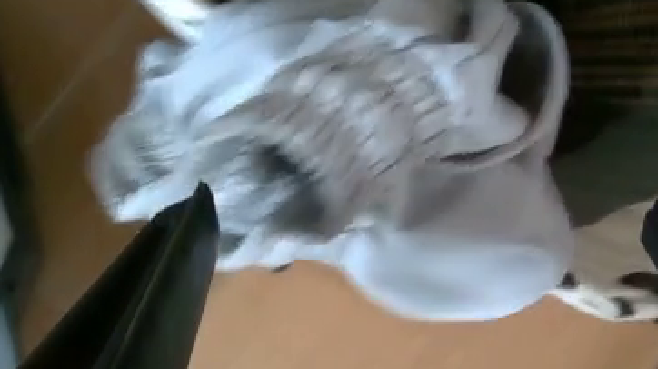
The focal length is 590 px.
camera range to the spot at pixel (x=286, y=304) (centimeters) = 64.7
the spot at pixel (x=577, y=353) distance from lens (centimeters) = 73.7
the spot at pixel (x=349, y=351) z-depth (centimeters) = 67.1
depth to the spot at pixel (x=288, y=342) (centimeters) = 65.4
camera-to-spot at pixel (x=33, y=142) distance (centimeters) = 57.8
true distance the spot at pixel (x=577, y=353) to the spot at pixel (x=324, y=357) (centimeters) = 33.9
3D dist the spot at pixel (x=349, y=351) to the spot at pixel (x=33, y=142) (centimeters) = 38.2
